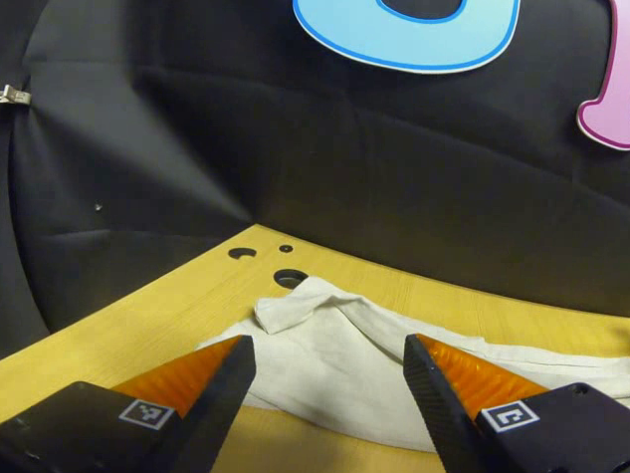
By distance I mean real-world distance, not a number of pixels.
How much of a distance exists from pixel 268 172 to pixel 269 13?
0.903ft

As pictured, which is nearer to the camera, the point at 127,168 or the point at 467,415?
the point at 467,415

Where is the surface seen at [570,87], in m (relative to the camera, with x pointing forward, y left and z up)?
(0.247, -0.306, 0.191)

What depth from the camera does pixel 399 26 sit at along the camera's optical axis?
0.283 m

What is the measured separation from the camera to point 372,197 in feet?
1.465

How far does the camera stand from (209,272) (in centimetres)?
42.3

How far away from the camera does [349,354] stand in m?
0.319

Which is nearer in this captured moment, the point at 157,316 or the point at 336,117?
the point at 157,316

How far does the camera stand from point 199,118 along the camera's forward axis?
46.2 cm

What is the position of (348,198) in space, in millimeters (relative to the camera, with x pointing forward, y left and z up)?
(464, -50, 63)

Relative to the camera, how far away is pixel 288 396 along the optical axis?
0.258 m

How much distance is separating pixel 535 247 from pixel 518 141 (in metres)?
0.185

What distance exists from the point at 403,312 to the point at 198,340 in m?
0.266

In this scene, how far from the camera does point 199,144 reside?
1.628 feet

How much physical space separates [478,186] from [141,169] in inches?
21.67

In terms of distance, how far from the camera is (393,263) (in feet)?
1.660

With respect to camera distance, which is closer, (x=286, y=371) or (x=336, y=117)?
(x=286, y=371)
